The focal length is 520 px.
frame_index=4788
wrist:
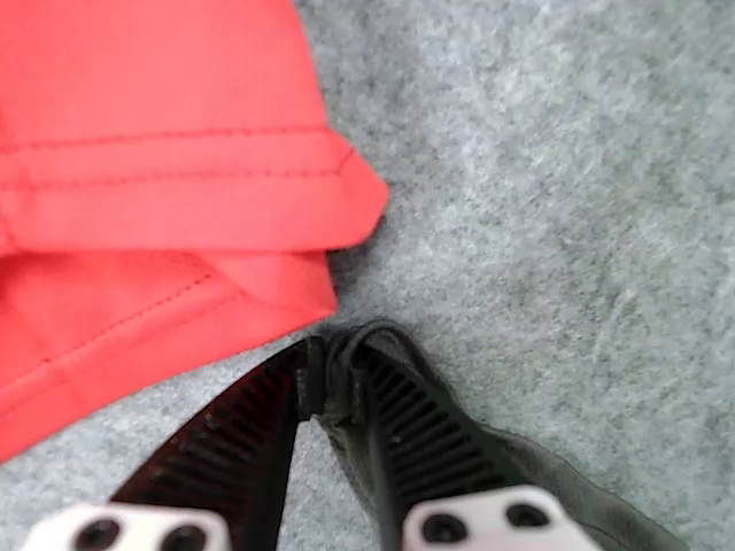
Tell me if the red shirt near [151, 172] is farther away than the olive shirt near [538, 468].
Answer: Nope
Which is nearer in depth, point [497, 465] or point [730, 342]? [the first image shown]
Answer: Point [497, 465]
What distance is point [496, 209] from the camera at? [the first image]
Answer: Approx. 116 mm
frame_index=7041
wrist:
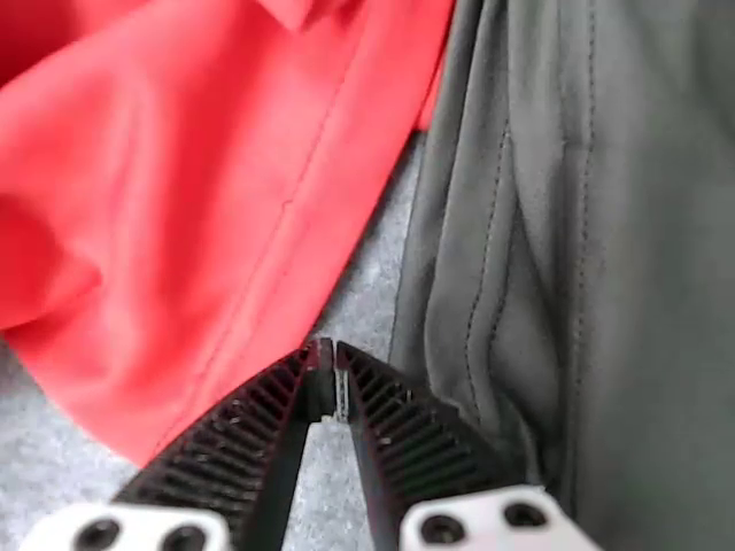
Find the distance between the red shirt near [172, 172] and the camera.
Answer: Approx. 102 mm
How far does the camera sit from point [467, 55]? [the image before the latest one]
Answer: Approx. 106 mm
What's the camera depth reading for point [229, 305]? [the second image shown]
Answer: Approx. 119 mm
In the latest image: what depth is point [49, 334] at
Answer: Approx. 126 mm
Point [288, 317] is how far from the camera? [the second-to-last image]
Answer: Approx. 104 mm
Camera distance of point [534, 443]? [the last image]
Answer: Approx. 123 mm
